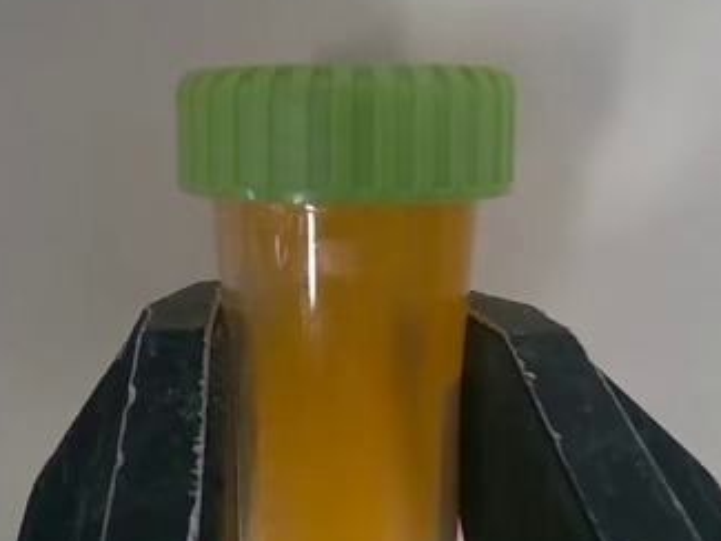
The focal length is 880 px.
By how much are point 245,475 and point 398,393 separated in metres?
0.018

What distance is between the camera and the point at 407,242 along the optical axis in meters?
0.082

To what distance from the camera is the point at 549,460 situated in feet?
0.225

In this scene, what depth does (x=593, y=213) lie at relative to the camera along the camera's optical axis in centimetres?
12.0

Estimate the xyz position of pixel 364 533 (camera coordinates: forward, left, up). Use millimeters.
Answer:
(85, 0, -25)

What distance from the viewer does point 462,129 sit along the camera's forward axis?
0.080 m

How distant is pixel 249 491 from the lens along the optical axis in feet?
0.286

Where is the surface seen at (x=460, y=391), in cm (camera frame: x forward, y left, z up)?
(8.9, -1.0, -1.2)

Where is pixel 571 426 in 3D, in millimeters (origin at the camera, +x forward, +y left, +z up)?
(70, -16, -12)

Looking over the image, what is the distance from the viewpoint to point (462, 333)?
89 mm

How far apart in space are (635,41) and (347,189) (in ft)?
0.187

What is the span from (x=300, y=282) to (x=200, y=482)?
0.025m

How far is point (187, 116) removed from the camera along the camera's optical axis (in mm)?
86

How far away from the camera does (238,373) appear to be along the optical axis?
0.286 feet

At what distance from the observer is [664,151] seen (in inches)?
4.68

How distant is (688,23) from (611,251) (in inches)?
1.23

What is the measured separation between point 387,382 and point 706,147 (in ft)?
0.204

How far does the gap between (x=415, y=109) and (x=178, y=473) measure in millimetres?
37

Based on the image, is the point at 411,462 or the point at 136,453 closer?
the point at 136,453
